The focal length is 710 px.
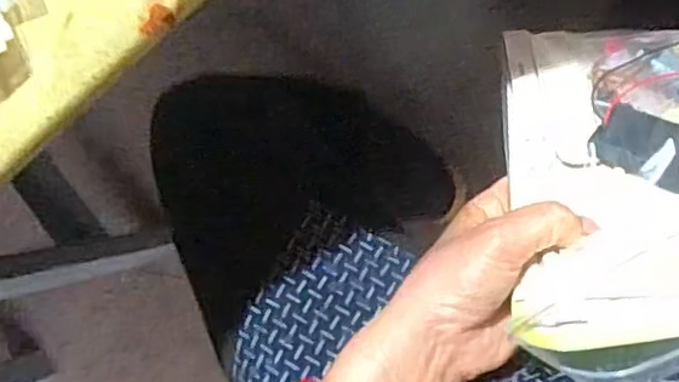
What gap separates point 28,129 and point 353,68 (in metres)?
0.737

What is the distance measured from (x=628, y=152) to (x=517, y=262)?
85 millimetres

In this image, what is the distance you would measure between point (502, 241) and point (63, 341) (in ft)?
2.934

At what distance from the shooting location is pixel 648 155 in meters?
0.340

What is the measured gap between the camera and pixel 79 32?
0.884ft

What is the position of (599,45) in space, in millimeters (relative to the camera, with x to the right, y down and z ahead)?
(156, -87, 410)

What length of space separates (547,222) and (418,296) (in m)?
0.069

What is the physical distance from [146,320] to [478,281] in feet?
2.804

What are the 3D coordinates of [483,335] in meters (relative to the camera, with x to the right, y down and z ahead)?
(0.069, 0.068, 0.337)

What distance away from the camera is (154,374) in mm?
1137

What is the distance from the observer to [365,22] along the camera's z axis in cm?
97.3

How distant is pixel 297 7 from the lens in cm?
96.5

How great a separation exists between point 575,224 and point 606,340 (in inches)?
2.13

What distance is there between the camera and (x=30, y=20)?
10.80 inches

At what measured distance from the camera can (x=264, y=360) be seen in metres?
0.454

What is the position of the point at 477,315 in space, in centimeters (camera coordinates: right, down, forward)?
(6.5, 5.8, 33.1)

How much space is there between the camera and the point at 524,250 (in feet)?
1.060

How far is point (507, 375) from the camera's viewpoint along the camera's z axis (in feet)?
1.175
